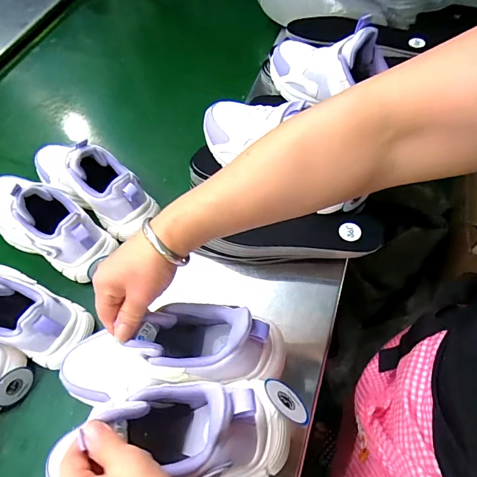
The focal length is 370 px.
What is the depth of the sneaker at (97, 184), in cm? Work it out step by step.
Opposite edges: (39, 149), (141, 227)
Physical span across the view: about 19.0 cm
Apparent span = sqrt((141 - 39)^2 + (227 - 149)^2) = 128 px
Distance from the camera = focal length * physical span / apparent span = 370 * 19.0 / 128 = 54.9 cm
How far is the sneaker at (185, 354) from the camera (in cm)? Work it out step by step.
Opposite edges: (59, 370), (282, 337)
Physical span across the view: about 22.5 cm
Apparent span = sqrt((282 - 59)^2 + (370 - 337)^2) = 225 px
Distance from the camera = focal length * physical span / apparent span = 370 * 22.5 / 225 = 37.0 cm
